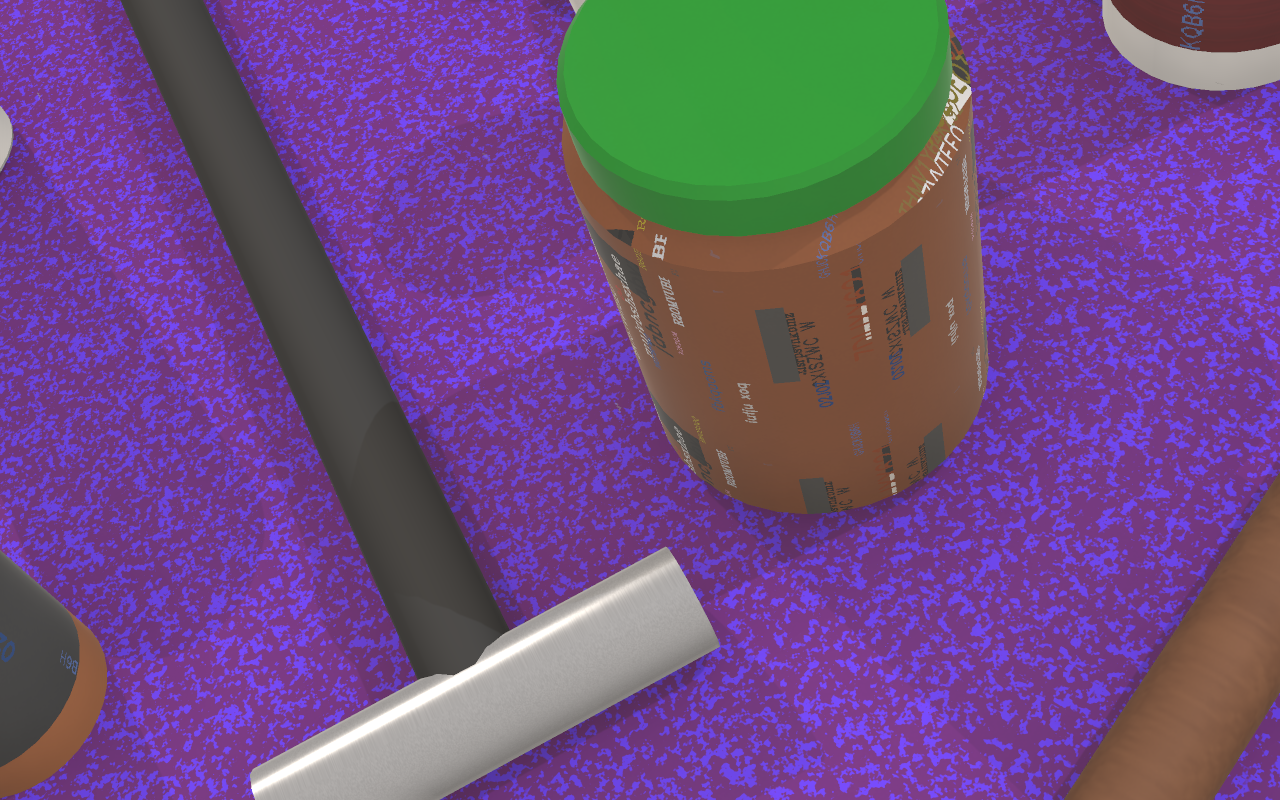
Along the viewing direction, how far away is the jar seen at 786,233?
About 32.5 cm
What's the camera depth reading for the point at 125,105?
About 55.3 cm
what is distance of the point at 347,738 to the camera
About 38.1 cm
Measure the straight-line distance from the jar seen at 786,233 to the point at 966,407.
About 10.1 cm
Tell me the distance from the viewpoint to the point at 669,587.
About 38.4 cm
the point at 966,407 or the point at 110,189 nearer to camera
The point at 966,407
